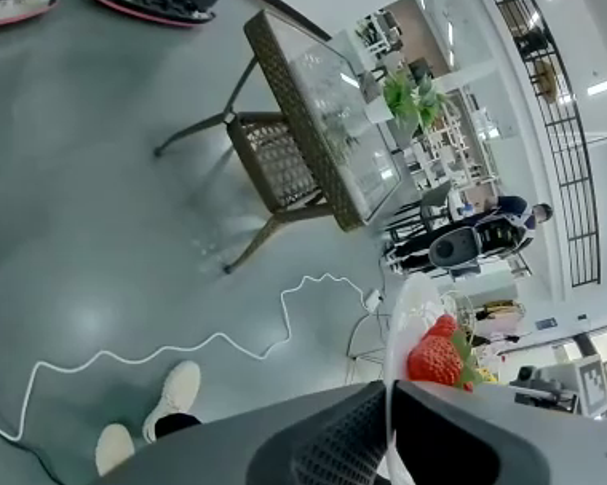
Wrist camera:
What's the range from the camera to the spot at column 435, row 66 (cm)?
About 448.7 centimeters.
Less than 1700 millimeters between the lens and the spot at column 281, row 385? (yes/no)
Yes.
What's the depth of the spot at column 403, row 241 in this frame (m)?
2.319 meters or so.
